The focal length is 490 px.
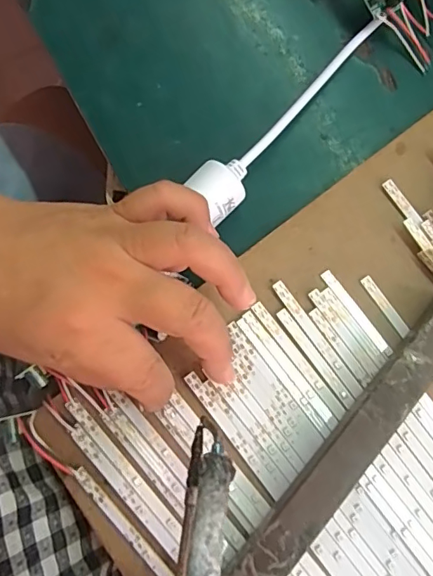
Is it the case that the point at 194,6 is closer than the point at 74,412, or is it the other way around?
the point at 74,412

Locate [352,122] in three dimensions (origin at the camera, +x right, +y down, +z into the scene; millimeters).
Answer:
(79, -97, 271)

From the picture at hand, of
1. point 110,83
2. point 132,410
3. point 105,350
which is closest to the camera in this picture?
point 105,350

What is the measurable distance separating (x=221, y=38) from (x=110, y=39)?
66mm

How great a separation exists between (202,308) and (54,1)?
0.226 meters

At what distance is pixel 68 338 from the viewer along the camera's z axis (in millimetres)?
196

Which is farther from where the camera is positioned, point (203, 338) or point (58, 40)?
point (58, 40)

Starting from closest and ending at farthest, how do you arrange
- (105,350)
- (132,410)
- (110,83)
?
(105,350) < (132,410) < (110,83)

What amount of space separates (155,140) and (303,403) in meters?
0.167

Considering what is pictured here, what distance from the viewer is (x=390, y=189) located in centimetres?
25.8

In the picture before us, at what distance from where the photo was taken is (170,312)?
0.201 metres

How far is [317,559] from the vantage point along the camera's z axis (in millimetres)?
241

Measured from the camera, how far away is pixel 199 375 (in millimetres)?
255

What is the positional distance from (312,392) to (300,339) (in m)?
0.027

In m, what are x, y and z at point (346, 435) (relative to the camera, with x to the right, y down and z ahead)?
(0.061, 0.068, 0.231)

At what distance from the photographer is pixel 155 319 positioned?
8.09 inches

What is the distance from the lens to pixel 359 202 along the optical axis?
0.857 ft

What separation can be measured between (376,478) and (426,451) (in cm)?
2.9

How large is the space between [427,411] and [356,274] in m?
0.077

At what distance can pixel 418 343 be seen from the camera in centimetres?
23.5

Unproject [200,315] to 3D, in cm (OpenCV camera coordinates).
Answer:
(-0.6, 1.1, 20.2)

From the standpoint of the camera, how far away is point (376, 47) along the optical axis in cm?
27.8

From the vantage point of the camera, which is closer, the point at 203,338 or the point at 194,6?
the point at 203,338
